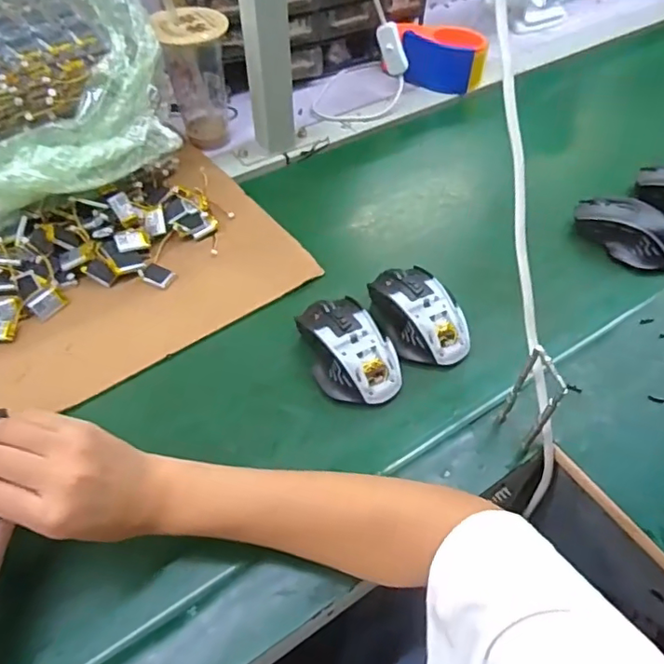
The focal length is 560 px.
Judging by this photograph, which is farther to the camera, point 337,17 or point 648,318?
point 337,17

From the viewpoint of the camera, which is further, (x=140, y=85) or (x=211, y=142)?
(x=211, y=142)

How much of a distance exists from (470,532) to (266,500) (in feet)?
0.45

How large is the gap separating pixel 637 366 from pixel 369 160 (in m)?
0.40

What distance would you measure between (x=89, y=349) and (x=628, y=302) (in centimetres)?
51.7

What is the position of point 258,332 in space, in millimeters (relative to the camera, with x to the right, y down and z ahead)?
(-68, 1, 522)

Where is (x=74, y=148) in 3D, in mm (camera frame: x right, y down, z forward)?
(-237, -169, 529)

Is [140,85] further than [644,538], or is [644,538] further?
[140,85]

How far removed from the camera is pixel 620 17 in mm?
1011

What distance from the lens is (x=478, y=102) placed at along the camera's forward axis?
797 millimetres

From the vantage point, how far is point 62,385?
486 millimetres

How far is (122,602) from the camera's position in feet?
1.26

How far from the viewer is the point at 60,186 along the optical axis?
0.52 meters

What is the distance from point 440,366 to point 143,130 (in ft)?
1.21

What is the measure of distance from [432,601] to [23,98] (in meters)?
0.54

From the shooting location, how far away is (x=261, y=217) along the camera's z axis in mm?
620

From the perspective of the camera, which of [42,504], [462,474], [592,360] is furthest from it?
[592,360]

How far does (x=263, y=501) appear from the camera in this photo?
1.238ft

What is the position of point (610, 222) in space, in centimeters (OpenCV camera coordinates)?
(30.0, -11.8, 59.3)

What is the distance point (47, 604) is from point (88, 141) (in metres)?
0.41

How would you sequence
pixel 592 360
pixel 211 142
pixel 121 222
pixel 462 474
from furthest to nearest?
pixel 211 142 → pixel 121 222 → pixel 592 360 → pixel 462 474

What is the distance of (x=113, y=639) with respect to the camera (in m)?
0.37

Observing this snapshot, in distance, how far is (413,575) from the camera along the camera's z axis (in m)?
0.36
